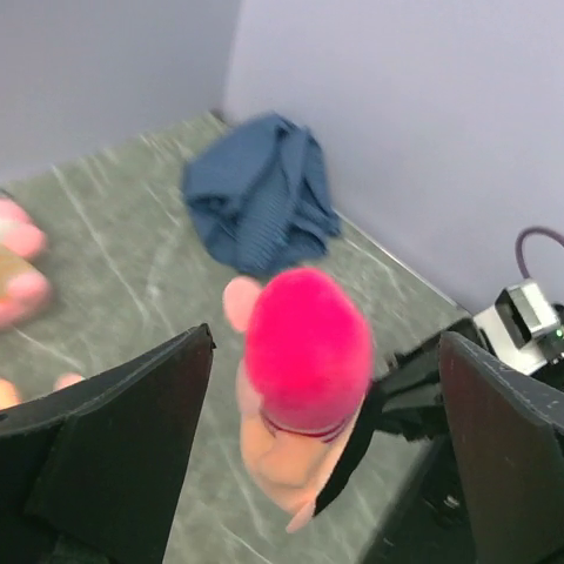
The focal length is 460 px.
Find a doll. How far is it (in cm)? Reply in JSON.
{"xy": [8, 290], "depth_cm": 50.8}
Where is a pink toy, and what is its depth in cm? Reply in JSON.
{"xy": [306, 367], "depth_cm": 22.0}
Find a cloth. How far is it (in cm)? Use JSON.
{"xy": [264, 216], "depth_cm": 70.2}
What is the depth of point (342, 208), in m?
0.93
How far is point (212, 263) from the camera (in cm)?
71.0
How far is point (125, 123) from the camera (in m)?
0.79
